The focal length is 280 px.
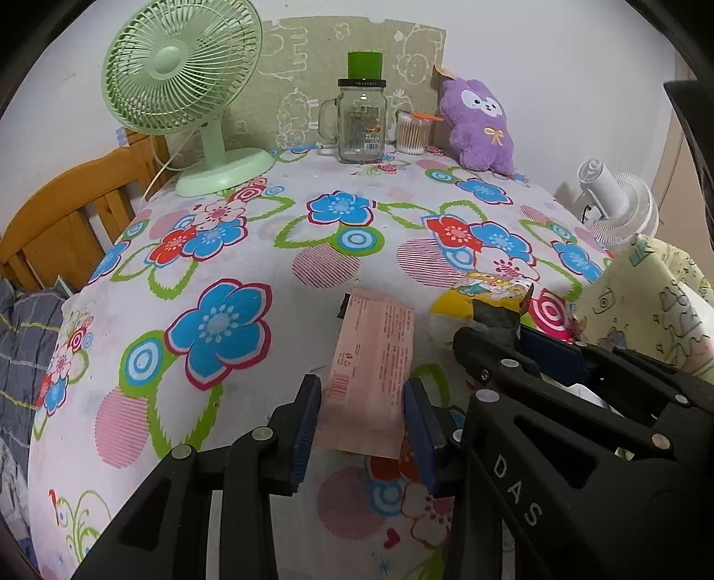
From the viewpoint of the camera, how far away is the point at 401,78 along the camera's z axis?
1.252 ft

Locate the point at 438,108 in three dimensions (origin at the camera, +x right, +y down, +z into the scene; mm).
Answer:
(161, -418, 435)

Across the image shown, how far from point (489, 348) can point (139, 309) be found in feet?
0.832

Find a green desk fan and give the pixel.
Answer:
[188,98]

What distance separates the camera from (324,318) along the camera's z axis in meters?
0.180

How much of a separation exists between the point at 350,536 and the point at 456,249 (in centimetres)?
23.3

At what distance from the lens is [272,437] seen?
73 mm

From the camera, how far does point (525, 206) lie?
0.322 metres

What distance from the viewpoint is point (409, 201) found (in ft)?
0.966

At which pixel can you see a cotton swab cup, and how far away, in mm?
[412,130], 402 mm

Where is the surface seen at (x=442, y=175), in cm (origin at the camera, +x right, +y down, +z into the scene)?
(12.4, -20.7, 36.7)

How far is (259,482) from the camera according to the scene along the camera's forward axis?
0.058 metres

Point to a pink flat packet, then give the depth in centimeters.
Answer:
[373,362], 12.8 centimeters

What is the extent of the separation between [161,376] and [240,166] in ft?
1.080

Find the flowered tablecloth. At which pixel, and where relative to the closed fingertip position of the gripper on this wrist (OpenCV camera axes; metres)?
(267, 214), offset (-0.101, -0.141, 0.143)

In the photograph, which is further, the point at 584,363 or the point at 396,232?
the point at 396,232

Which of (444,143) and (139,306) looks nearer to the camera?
(139,306)

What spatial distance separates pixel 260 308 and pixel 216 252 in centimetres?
9.5

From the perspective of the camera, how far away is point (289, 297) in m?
0.191

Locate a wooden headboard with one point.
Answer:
(63,218)

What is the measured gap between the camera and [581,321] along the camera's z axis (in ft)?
0.507

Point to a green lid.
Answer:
(365,65)

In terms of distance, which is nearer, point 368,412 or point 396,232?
point 368,412
